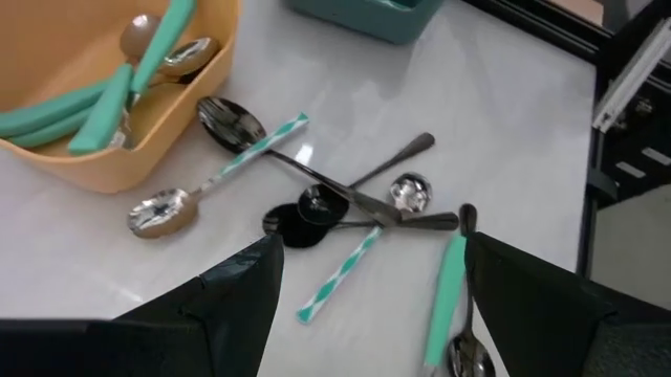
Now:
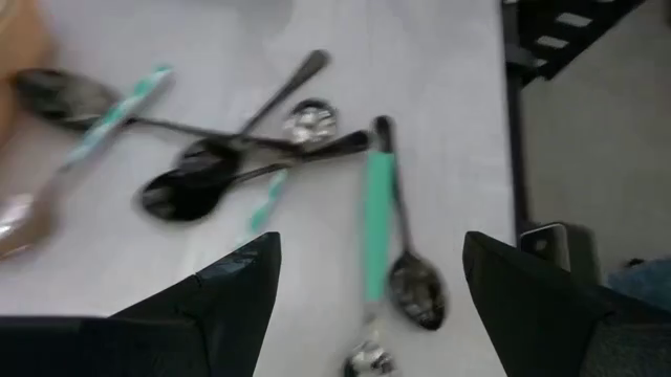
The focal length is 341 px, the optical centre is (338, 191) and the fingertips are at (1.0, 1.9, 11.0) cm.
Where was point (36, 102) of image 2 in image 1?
[207, 120]
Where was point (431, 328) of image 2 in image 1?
out of view
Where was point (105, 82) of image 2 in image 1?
[257, 116]
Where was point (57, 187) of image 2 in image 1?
[202, 191]
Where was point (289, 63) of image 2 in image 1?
[402, 137]
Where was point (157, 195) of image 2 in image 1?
[272, 219]
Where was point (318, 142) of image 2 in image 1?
[412, 213]
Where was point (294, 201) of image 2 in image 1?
[381, 257]
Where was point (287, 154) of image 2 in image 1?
[385, 215]
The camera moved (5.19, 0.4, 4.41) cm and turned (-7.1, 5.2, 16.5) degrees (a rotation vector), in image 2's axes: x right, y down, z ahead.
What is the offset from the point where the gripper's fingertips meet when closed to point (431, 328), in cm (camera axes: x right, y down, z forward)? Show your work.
In image 1: out of view, so can't triangulate
Estimated depth ~ 21.8 cm
Right of the camera = (x - centre x) * depth / focal length = (431 - 338) * 21.8 / 341 = 5.9 cm
Down from the camera = (y - centre y) * depth / focal length = (328 - 191) * 21.8 / 341 = 8.8 cm
Offset = (right, down, depth) - fingertips = (5.9, 8.8, 21.8) - (1.0, 1.9, 11.0) = (4.9, 6.9, 10.8) cm
Between the fingers? no
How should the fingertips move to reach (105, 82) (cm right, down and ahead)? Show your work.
In image 1: (257, 116)
Lens distortion: small
Without the rotation = (257, 116) rotated by (7.1, -5.2, -16.5) degrees = (195, 101)
Disparity in x = 195 - 105 = 90 px
Pixels from centre = 195 - 338 = -143 px
Depth = (focal length * move right - pixels from centre * move ahead) / disparity = (341 * 5.19 - (-143) * 4.41) / 90 = (1769.79 - (-630.63)) / 90 = 2400.42 / 90 = 26.7 cm
Right of the camera ~ -18.5 cm
Down from the camera ~ -8.7 cm
Offset = (right, down, depth) - fingertips = (-18.5, -8.7, 26.7) - (1.0, 1.9, 11.0) = (-19.5, -10.6, 15.7) cm
Between the fingers? no
